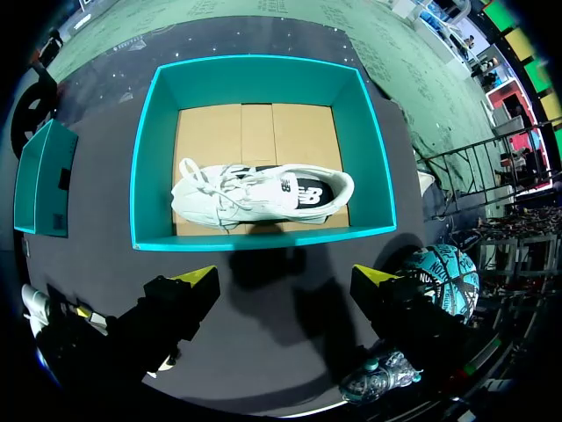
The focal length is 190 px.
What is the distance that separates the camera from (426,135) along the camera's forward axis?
148.4 cm

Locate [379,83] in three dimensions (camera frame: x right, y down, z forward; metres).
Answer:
(0.989, -1.249, 1.468)

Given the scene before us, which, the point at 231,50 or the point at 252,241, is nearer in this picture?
the point at 252,241

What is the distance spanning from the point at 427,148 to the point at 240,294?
2064 millimetres

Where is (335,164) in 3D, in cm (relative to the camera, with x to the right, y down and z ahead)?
(10.7, -8.1, 38.3)

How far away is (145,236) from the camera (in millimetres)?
202

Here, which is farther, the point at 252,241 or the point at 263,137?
the point at 263,137

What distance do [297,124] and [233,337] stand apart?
0.47m

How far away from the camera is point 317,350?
330mm

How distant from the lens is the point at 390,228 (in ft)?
0.78

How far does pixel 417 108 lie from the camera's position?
153.0 cm

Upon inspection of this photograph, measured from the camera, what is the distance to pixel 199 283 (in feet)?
0.28

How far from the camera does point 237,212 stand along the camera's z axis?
24.4 cm

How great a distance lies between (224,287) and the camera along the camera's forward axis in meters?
0.32

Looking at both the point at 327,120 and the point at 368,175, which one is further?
the point at 327,120

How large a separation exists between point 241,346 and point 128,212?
37.4cm

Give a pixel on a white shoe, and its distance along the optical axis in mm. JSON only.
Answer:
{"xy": [263, 193], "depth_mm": 245}

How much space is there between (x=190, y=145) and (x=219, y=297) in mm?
305
